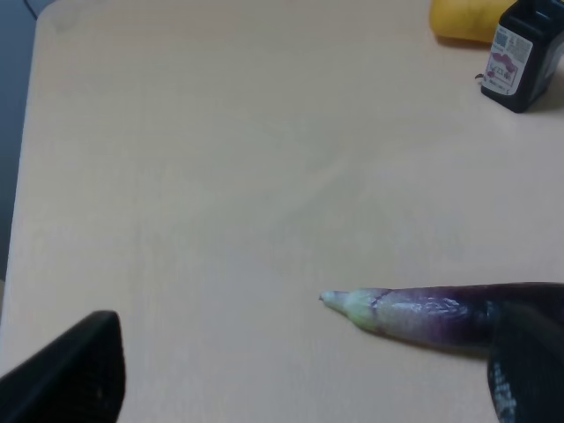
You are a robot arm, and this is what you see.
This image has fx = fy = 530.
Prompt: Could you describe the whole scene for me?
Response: A mostly empty, light-coloured tabletop fills the view, with a glossy purple eggplant at the lower right. In the upper right corner, a dark container with a white label sits next to something yellow that is cut off by the edge. Dark, blurry gripper fingers poke in at the lower left and lower right.

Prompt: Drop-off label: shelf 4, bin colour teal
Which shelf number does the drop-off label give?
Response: Shelf 4

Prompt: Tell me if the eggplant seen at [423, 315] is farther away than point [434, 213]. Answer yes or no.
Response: No

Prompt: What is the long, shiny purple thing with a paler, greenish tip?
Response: It looks like a long eggplant.

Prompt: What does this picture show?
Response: It shows a pale tabletop with a long purple eggplant, a dark container with a white label and a partly visible yellow object, with dark gripper fingers at the lower edges.

